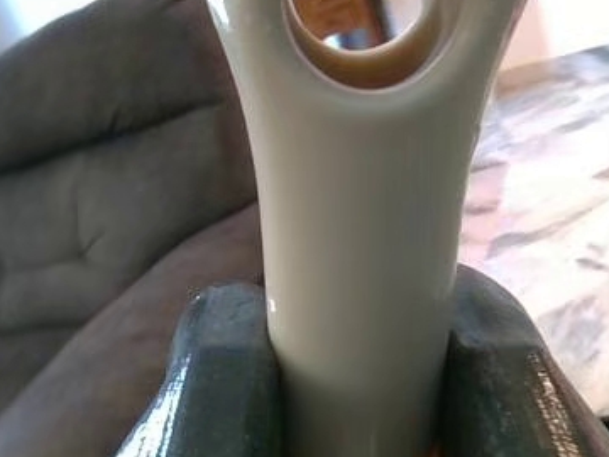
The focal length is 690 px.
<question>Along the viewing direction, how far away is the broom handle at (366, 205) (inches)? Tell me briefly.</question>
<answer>The depth of the broom handle at (366, 205) is 2.5 in.</answer>
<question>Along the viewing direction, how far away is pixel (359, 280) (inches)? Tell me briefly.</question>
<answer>The depth of pixel (359, 280) is 2.6 in.</answer>
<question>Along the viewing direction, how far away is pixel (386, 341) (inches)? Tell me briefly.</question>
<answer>The depth of pixel (386, 341) is 2.8 in.</answer>
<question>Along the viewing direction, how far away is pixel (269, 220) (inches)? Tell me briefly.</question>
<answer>The depth of pixel (269, 220) is 2.8 in.</answer>
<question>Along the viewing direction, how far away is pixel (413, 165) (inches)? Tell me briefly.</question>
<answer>The depth of pixel (413, 165) is 2.5 in.</answer>
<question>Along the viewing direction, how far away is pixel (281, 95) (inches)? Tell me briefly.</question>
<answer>The depth of pixel (281, 95) is 2.4 in.</answer>
